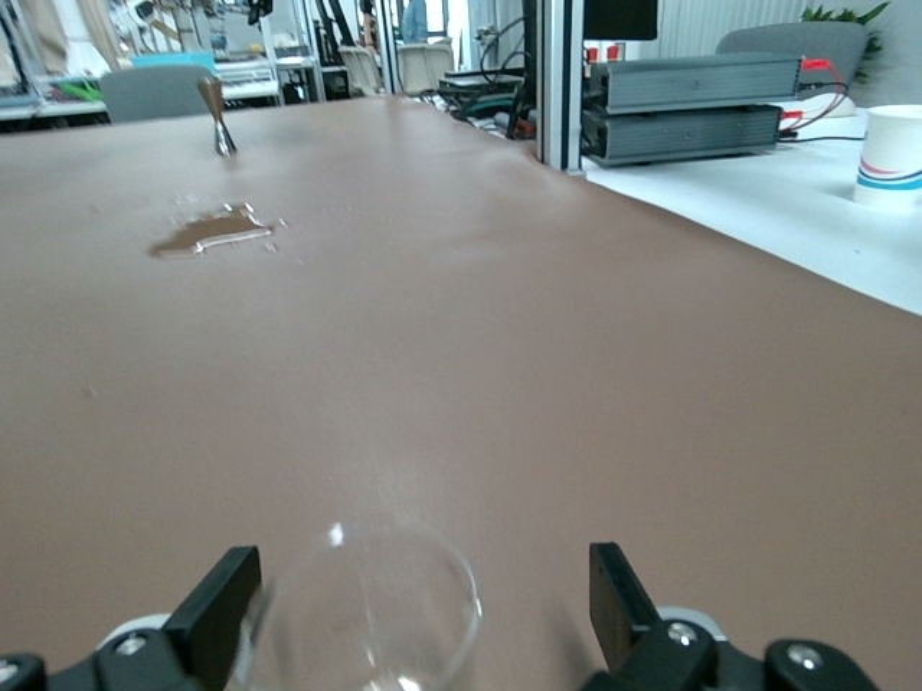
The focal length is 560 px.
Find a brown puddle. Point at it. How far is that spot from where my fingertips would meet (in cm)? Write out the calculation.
Where the fingertips would meet: pixel (427, 550), depth ≈ 16.4 cm
Brown puddle: pixel (235, 223), depth ≈ 59.3 cm
Forward = object depth - fingertip depth = 59.3 - 16.4 = 42.9 cm
Right of the fingertips ≈ -23.3 cm
Down from the fingertips ≈ -19.2 cm
Total distance = √(forward² + right² + down²) = √(42.9² + (-23.3)² + (-19.2)²) = 52.5 cm
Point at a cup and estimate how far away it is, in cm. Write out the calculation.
Position in the image: (888, 183)
Edge pixels: (887, 105), (887, 208)
Apparent span = 208 - 105 = 103 px
Physical span ≈ 9.3 cm
Distance = focal length · physical span / apparent span = 560 · 9.3 / 103 = 50.6 cm
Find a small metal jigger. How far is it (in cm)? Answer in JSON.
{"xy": [209, 87], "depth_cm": 91.4}
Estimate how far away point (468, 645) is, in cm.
17.3
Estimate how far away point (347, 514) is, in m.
0.225
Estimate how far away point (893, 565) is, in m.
0.187
